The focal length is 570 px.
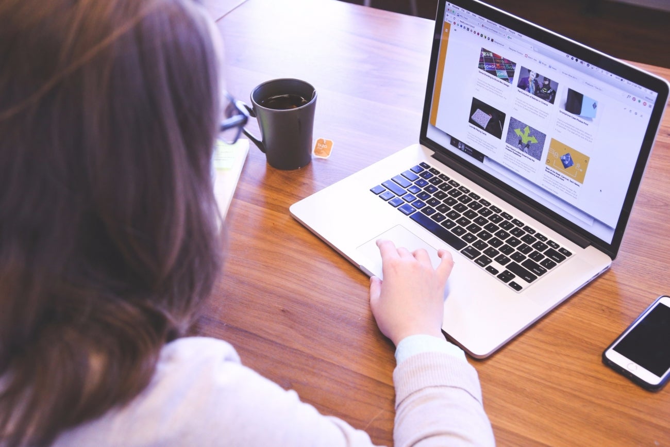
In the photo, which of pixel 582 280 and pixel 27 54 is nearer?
pixel 27 54

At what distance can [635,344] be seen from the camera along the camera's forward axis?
72 centimetres

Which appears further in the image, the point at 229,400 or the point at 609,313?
the point at 609,313

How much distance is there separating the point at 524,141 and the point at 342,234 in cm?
31

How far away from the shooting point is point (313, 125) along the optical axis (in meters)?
1.02

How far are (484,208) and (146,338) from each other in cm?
59

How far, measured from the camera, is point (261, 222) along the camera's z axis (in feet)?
3.00

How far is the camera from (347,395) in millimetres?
677

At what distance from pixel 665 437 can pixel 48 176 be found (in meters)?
0.68

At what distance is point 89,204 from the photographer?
455 mm

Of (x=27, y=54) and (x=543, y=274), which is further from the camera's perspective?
(x=543, y=274)

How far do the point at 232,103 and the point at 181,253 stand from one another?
1.05 feet

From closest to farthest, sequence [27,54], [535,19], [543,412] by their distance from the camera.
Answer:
[27,54] → [543,412] → [535,19]

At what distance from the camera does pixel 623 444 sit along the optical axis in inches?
24.8

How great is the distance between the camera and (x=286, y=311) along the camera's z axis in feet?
2.55

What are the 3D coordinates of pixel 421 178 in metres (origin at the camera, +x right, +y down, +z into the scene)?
(0.15, -0.08, 0.97)

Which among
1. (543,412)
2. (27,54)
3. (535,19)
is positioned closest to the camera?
(27,54)

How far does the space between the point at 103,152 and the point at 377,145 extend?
27.1 inches

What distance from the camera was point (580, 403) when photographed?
67cm

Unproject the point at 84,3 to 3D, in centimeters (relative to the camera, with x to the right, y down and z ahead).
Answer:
(-19, -16, 42)

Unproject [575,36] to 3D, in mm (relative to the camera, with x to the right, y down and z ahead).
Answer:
(1177, -914, 2764)

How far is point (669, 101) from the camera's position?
1243 mm

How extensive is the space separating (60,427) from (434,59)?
29.7 inches
